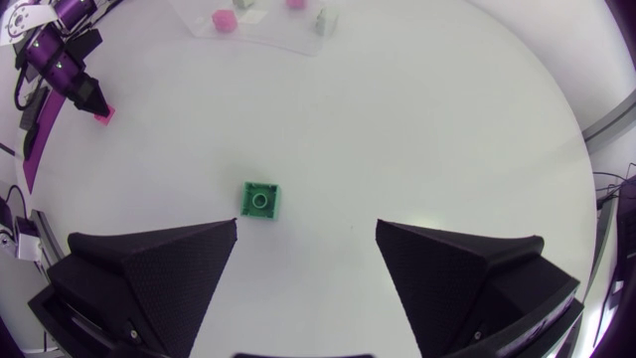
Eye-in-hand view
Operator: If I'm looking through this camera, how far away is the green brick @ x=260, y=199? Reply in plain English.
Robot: Around 20.4cm.
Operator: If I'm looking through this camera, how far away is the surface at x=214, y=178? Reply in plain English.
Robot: Around 22.6cm.
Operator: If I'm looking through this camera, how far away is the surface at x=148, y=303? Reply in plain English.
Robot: Around 3.9cm.
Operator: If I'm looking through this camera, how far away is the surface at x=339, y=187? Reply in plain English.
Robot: Around 22.1cm.
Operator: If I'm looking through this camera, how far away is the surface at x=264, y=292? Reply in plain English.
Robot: Around 19.1cm.
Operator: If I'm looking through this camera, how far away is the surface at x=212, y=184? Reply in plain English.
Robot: Around 22.5cm.
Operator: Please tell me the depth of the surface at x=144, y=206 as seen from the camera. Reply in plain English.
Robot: Estimated at 21.8cm.
